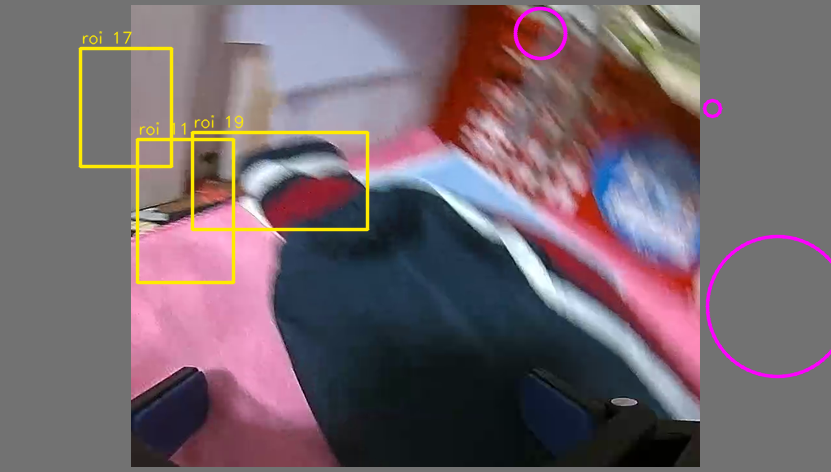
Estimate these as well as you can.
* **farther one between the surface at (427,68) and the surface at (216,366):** surface at (427,68)
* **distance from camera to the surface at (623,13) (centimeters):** 24.4
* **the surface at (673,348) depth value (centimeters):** 24.7
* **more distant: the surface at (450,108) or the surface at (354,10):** surface at (450,108)
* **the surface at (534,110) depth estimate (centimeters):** 32.2
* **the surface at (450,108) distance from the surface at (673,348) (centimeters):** 22.7
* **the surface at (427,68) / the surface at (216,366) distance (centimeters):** 23.4
